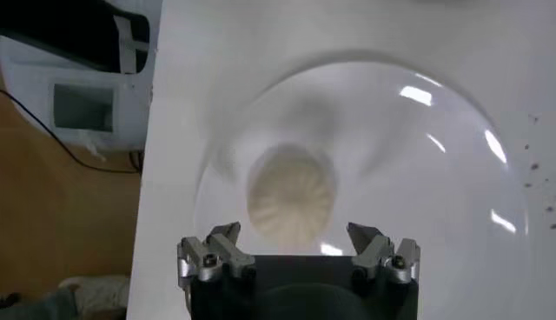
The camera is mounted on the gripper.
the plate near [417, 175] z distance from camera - 11.5 inches
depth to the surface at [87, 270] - 40.0 inches
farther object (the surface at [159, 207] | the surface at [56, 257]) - the surface at [56, 257]
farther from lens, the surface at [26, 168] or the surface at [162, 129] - the surface at [26, 168]
